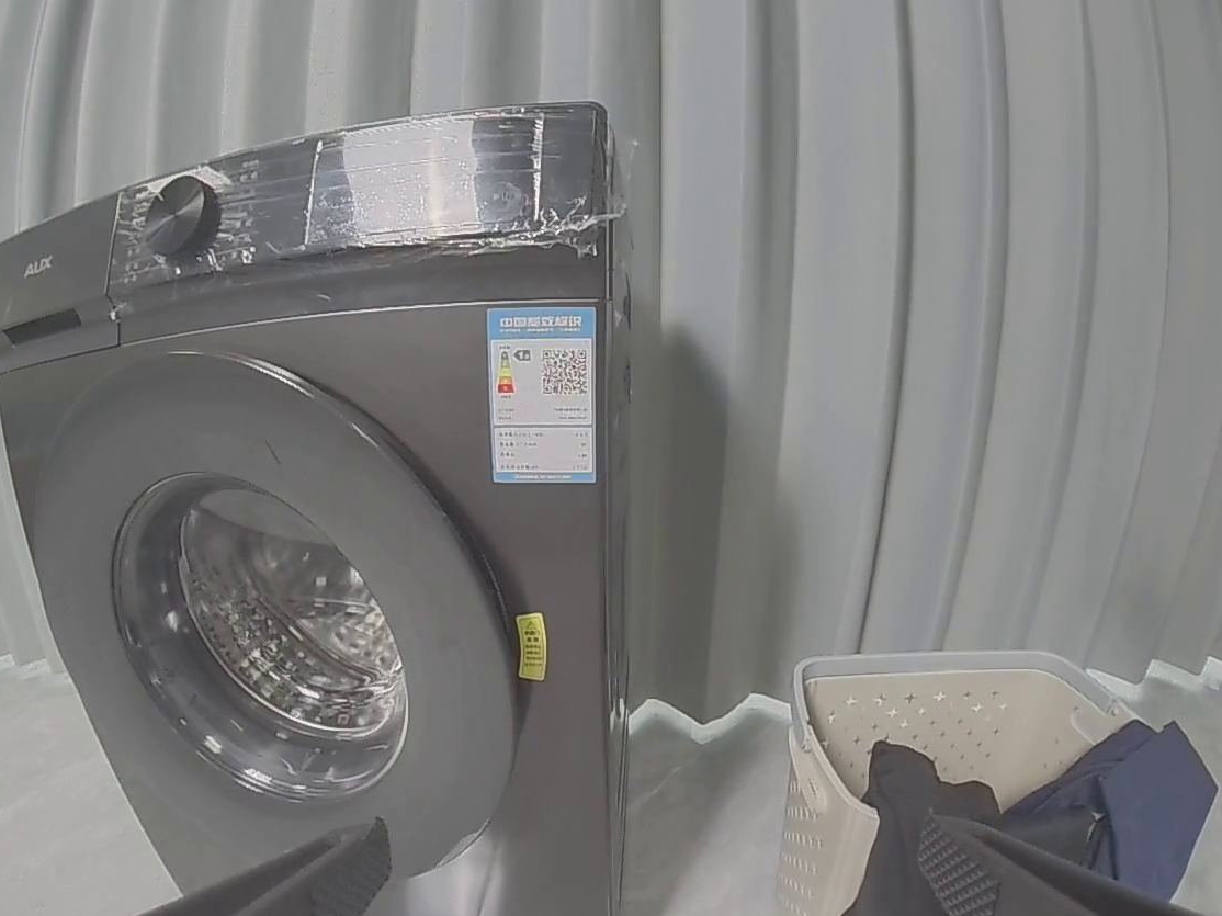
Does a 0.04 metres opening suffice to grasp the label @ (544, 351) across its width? No
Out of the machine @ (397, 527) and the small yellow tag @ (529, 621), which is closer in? The machine
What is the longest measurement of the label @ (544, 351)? 0.11 metres
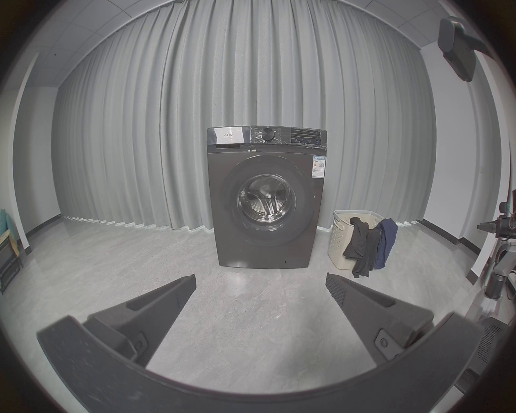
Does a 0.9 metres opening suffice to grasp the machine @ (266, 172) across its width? Yes
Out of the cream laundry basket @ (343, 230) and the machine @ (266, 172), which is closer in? The machine
